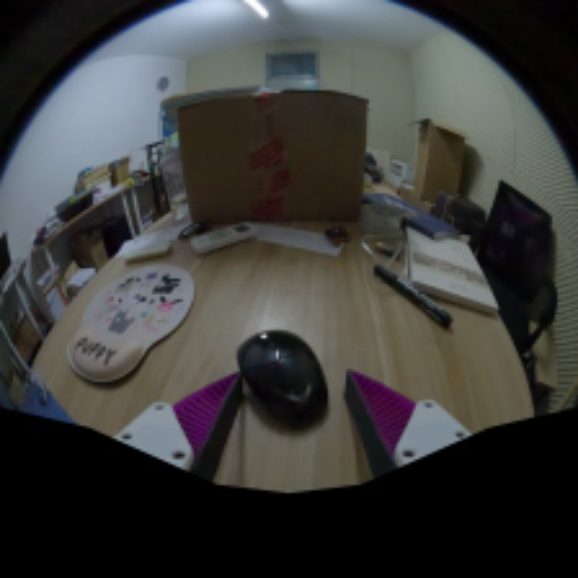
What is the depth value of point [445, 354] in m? 0.209
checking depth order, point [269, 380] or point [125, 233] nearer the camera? point [269, 380]
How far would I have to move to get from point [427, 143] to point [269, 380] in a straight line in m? 2.266
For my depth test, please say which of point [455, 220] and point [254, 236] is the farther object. point [455, 220]
